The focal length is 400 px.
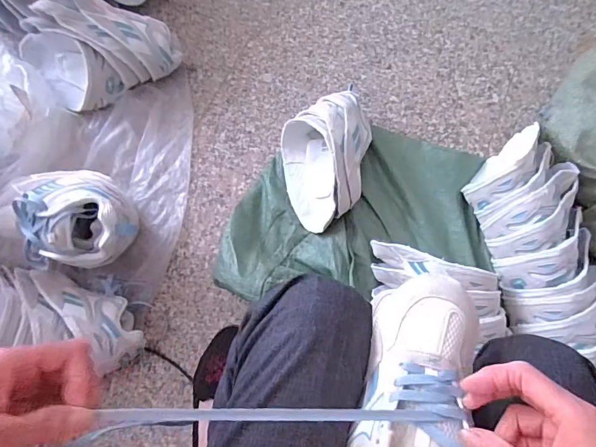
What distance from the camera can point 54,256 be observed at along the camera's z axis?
0.624 meters

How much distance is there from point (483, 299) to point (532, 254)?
0.118 metres

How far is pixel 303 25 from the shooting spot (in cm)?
98.6

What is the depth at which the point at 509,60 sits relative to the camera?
2.988 ft

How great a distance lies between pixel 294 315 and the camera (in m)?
0.372

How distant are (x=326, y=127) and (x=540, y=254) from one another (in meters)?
0.423

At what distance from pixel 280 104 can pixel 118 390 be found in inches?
26.06

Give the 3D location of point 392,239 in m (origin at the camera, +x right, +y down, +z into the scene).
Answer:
(0.189, 0.032, 0.793)

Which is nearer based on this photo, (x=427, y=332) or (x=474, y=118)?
(x=427, y=332)

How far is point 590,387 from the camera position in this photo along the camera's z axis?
32.3 cm

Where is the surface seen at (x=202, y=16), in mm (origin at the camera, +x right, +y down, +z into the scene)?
(-235, -516, 1019)

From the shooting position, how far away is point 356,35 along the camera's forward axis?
0.965 m

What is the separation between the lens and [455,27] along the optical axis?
3.109 ft

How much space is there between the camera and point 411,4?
978 millimetres

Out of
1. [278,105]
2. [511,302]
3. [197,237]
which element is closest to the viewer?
[511,302]

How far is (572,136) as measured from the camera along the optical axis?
0.722 metres

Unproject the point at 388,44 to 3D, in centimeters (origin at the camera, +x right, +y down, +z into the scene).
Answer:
(21.8, -42.9, 95.0)

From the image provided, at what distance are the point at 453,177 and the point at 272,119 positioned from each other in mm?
413

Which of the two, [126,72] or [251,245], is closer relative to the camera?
[251,245]

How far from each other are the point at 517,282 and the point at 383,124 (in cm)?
43.2

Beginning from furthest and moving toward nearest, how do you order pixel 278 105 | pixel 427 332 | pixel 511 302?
pixel 278 105, pixel 511 302, pixel 427 332

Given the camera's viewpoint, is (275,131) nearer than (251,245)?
No

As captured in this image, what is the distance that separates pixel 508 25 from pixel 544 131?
1.110ft
